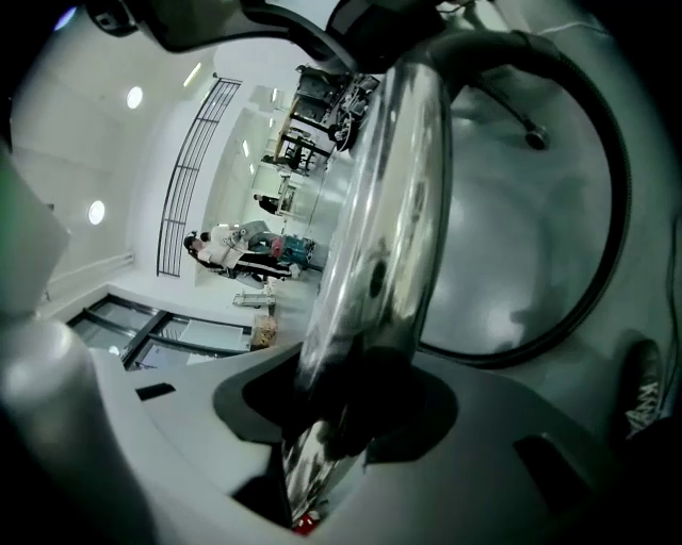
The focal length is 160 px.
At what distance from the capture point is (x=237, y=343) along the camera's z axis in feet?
9.843

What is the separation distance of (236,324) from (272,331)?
1175 mm

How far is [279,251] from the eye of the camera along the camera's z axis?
5.694 feet

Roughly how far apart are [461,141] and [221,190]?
19.334 ft

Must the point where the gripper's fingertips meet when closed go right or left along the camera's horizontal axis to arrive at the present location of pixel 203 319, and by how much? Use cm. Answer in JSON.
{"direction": "left", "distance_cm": 314.4}

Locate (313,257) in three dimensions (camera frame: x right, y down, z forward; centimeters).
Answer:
(-24.5, -10.5, 178.0)

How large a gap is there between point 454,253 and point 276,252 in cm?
168.7

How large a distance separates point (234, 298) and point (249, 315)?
28.29 inches

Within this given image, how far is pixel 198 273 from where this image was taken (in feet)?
12.921

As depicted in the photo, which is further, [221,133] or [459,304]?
[221,133]

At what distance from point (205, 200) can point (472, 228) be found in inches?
206.40

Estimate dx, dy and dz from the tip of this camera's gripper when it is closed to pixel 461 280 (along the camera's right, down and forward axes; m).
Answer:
(0.383, -0.011, 0.302)

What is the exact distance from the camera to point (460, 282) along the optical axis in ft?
1.348

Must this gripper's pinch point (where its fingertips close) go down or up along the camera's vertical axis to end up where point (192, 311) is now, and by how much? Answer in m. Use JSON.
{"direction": "down", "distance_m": 0.997}

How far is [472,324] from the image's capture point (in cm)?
35.4

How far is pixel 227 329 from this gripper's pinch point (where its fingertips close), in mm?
4311

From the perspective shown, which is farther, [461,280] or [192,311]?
[192,311]

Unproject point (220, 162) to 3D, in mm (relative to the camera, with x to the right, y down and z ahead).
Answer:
(-3150, -2843, 3378)

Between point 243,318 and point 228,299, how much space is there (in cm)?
88.2

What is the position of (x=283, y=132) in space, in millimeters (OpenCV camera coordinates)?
(-693, -1798, 1740)

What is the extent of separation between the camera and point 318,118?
3575 mm

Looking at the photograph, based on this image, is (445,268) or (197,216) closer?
(445,268)

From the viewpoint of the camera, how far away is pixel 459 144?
43.3 centimetres

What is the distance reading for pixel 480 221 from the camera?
0.375 m

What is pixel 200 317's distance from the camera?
306.5cm
